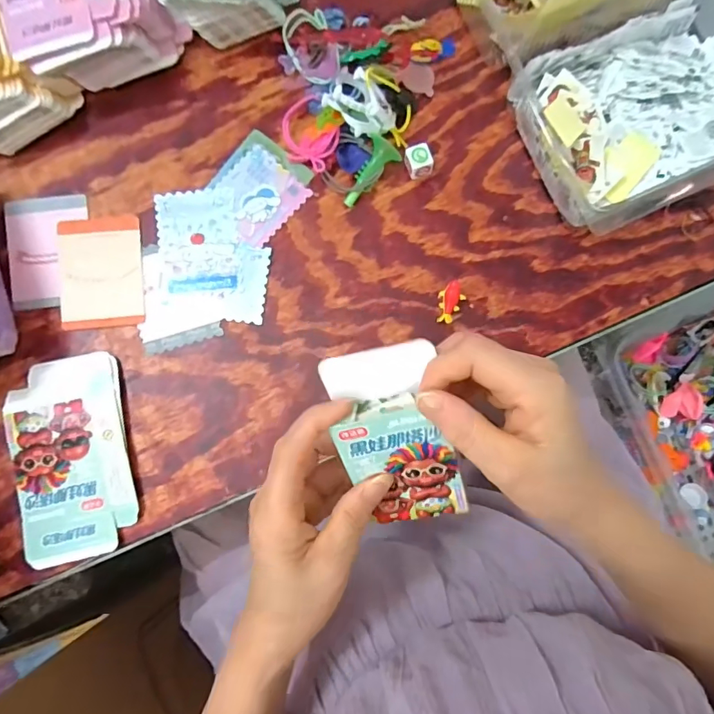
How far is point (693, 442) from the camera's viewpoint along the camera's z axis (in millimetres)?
618

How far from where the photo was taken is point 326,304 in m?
0.386

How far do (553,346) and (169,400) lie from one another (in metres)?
0.313

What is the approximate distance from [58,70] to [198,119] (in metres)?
0.095

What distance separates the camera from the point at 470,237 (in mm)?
389

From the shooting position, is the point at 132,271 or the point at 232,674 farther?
the point at 132,271

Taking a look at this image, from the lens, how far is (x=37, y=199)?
41.6 cm

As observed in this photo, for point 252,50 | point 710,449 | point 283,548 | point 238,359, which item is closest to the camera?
point 283,548

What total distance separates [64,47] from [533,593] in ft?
1.696

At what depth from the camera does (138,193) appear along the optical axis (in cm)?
41.2

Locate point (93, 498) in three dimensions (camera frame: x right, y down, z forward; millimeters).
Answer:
(-198, 110, 370)

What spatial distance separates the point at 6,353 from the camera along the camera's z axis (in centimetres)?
38.2

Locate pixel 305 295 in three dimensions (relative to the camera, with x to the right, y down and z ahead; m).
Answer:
(-0.039, -0.047, 0.389)

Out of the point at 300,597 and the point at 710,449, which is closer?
the point at 300,597

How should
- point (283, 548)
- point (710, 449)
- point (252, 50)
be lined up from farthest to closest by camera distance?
point (710, 449), point (252, 50), point (283, 548)

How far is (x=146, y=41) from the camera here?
1.327ft

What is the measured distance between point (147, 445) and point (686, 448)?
0.695 meters

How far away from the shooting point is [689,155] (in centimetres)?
35.2

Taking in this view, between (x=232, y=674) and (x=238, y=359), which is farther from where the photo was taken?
(x=238, y=359)

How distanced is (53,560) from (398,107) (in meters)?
0.444

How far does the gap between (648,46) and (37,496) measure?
60.5cm

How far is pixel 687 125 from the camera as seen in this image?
36.3cm

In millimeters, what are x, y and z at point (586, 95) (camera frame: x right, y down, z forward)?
(178, -199, 358)
